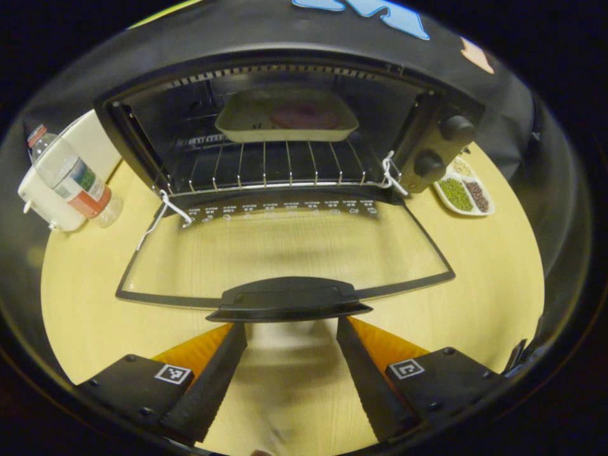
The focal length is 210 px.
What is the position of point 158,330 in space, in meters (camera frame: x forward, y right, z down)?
(0.145, -0.150, 0.123)

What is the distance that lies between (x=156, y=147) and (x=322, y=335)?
0.267 m

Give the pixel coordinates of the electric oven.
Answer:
(284,126)

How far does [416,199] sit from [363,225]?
108mm

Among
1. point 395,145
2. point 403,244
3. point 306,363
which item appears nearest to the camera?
point 306,363

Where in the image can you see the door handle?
[289,299]

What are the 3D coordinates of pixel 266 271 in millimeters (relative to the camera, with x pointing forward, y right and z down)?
(189, -36, 48)

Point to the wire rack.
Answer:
(272,168)

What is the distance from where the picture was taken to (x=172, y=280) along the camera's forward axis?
176mm

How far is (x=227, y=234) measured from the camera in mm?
208

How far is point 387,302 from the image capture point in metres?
0.179

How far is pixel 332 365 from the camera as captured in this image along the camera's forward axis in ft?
0.486

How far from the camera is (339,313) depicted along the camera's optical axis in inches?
4.49

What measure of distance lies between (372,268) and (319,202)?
10.5 cm

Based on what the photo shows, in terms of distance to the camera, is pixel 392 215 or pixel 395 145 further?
pixel 392 215

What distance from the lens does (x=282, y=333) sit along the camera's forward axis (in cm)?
16.3

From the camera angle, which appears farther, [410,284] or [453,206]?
[453,206]

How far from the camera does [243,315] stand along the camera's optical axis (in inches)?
4.36

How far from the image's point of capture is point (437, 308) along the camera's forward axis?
17.4 cm

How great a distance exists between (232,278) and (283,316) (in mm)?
92
